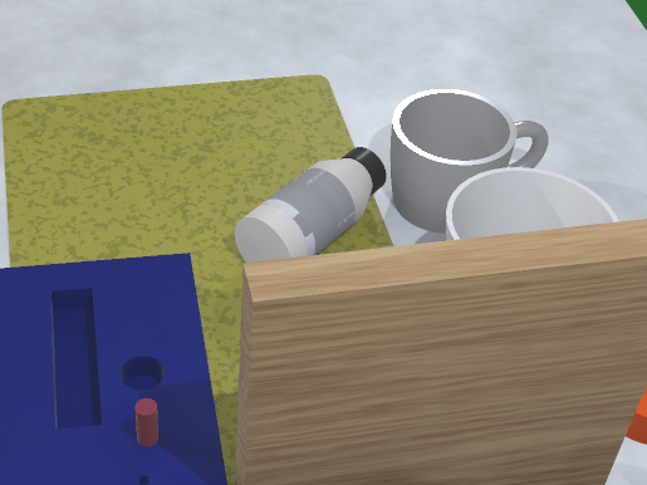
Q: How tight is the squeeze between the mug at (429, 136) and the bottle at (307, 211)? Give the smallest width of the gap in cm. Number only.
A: 0.4
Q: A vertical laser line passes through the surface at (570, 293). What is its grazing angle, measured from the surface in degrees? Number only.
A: 0
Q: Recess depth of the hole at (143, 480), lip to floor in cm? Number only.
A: 0.5
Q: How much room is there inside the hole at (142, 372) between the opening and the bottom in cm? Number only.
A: 1.5
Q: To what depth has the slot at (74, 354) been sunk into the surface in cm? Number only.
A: 1.5
